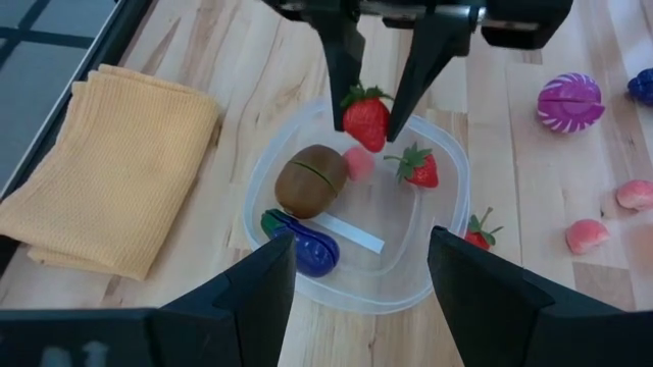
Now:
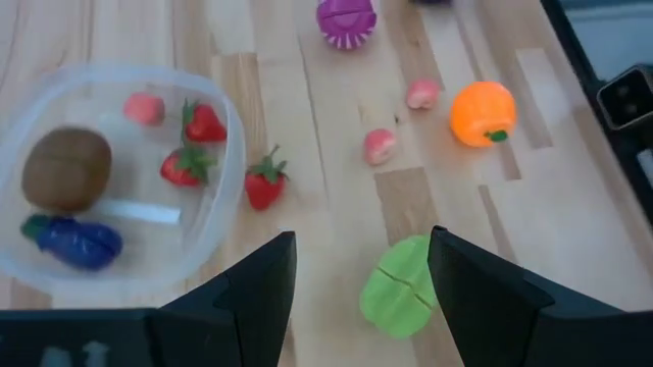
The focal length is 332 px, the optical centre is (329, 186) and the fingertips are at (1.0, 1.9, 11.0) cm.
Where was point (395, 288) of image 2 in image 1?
out of view
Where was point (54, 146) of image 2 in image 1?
[310, 157]
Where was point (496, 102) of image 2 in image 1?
out of view
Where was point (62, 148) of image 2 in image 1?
[316, 160]
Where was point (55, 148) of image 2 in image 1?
[310, 159]
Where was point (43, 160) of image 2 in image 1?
[298, 167]
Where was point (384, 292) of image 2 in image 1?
out of view
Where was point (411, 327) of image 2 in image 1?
out of view
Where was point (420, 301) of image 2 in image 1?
out of view
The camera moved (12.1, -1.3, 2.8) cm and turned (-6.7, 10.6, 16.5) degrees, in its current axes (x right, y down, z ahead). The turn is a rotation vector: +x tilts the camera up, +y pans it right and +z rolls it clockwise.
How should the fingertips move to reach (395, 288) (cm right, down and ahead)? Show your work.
Same point in image 1: out of view, so can't triangulate
Depth ≈ 22.7 cm
Right of the camera = (x - centre x) * depth / focal length = (395 - 329) * 22.7 / 332 = 4.5 cm
Down from the camera = (y - centre y) * depth / focal length = (288 - 186) * 22.7 / 332 = 7.0 cm
Offset = (right, down, depth) - fingertips = (4.5, 7.0, 22.7) - (1.0, 1.9, 11.0) = (3.5, 5.1, 11.7) cm
Is that point where the fingertips would close? no
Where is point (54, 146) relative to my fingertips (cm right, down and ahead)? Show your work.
Same point in image 1: (310, 157)
Lens distortion: small
Without the rotation = (310, 157) rotated by (6.7, -10.6, -16.5) degrees = (233, 132)
Disparity in x = 233 - 54 = 179 px
Pixels from centre = 233 - 329 = -96 px
Depth = (focal length * move right - pixels from centre * move ahead) / disparity = (332 * 12.1 - (-96) * 2.8) / 179 = (4017.2 - (-268.8)) / 179 = 4286 / 179 = 23.9 cm
Right of the camera ≈ -20.1 cm
Down from the camera ≈ -3.0 cm
Offset = (right, down, depth) - fingertips = (-20.1, -3.0, 23.9) - (1.0, 1.9, 11.0) = (-21.1, -4.9, 12.9) cm
Is that point where the fingertips would close? no
